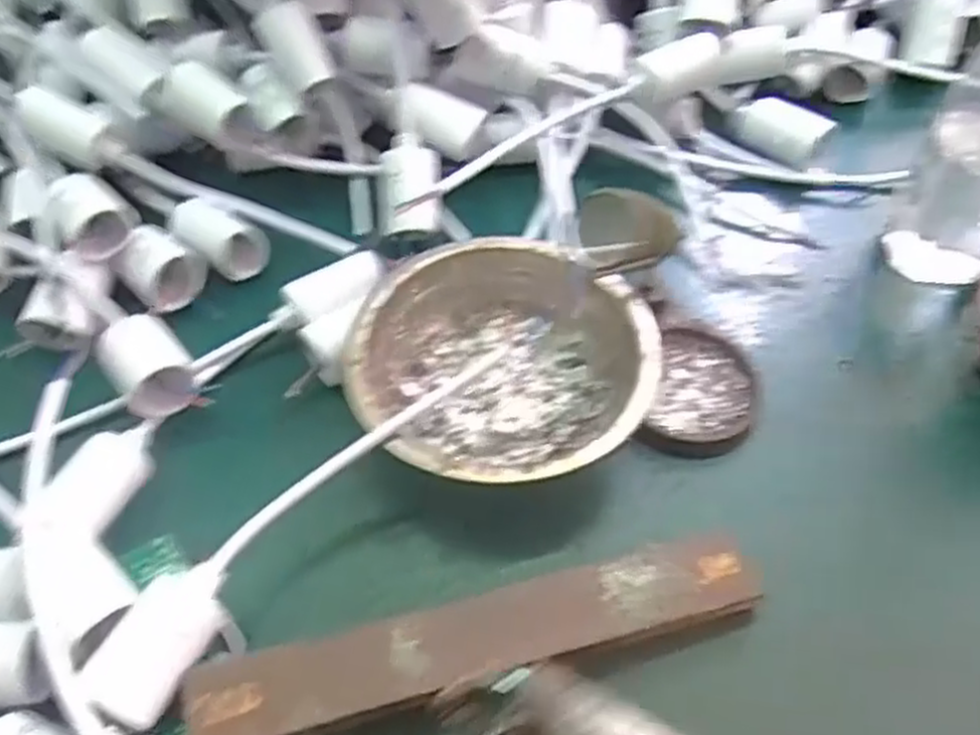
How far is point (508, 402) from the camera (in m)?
0.33
